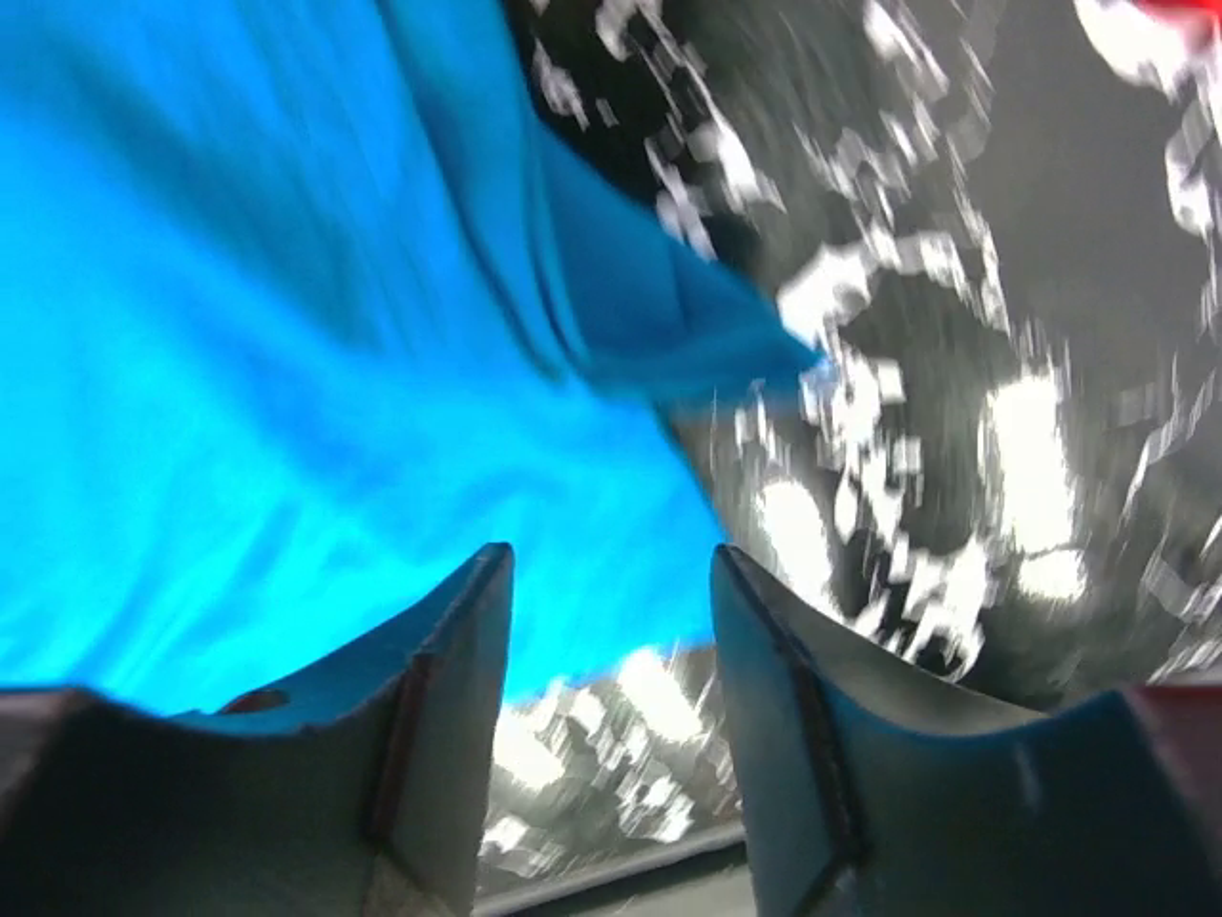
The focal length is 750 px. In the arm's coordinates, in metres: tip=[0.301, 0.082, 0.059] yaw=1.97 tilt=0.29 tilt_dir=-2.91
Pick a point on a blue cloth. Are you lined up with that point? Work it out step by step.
Blue cloth: pixel (337, 335)
Going straight down, the gripper lands at: (601, 436)
Gap right in the image ~ -0.059 m
Gap up in the image ~ 0.032 m
Image right, in the arm's axes = (cos(yaw), sin(yaw)) = (cos(1.97), sin(1.97)) = (-0.389, 0.921)
Image up, in the arm's axes = (-sin(yaw), cos(yaw)) = (-0.921, -0.389)
Move = gap right * image right + gap up * image up = -0.059 * (-0.389, 0.921) + 0.032 * (-0.921, -0.389) = (-0.007, -0.067) m
Goal = tip + move = (0.301, 0.082) + (-0.007, -0.067) = (0.294, 0.015) m
Length of the move = sqrt((-0.007)**2 + (-0.067)**2) = 0.067 m
Lined up (within 0.02 m)? 0.067 >= 0.02, so no
